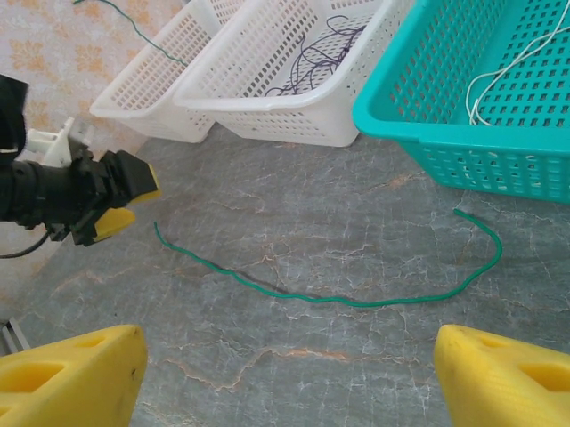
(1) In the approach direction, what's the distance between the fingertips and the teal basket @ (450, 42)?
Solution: 11.0 inches in the pointing direction.
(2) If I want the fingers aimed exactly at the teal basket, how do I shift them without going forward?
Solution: That's 5.8 inches to the right and 2.9 inches up.
